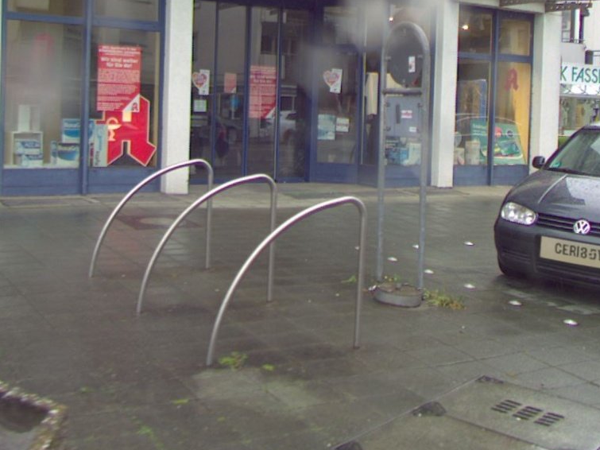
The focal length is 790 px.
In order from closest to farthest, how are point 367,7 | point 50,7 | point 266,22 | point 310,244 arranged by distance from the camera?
point 310,244, point 50,7, point 367,7, point 266,22

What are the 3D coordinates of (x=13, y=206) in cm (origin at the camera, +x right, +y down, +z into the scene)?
(-326, -19, 884)

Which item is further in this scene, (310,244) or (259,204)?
(259,204)

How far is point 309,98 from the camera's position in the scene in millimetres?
13330

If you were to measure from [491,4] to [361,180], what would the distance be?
151 inches

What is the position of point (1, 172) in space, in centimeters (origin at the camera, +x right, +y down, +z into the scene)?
(-369, -60, 952)

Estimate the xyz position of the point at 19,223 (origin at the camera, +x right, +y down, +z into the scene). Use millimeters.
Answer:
(-2838, -10, 7853)

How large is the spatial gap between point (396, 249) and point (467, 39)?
266 inches

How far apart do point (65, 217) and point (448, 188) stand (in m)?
6.87

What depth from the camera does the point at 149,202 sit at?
9.62 meters

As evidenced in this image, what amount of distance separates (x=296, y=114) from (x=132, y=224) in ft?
29.0

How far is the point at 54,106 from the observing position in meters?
11.9

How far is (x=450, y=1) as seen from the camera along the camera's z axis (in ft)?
42.7

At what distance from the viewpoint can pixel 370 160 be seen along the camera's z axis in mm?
13150

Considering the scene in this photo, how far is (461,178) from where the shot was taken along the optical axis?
1383 cm

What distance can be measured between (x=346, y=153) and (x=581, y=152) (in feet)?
18.4

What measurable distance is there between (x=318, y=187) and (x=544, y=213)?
6.03m

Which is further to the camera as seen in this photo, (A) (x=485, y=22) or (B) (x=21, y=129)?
(A) (x=485, y=22)

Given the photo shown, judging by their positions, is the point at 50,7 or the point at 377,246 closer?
the point at 377,246

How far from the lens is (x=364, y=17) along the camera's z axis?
1587 cm

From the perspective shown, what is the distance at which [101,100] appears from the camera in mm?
10123

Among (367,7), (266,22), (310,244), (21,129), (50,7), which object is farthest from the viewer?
(266,22)

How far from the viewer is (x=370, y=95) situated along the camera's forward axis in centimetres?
1342
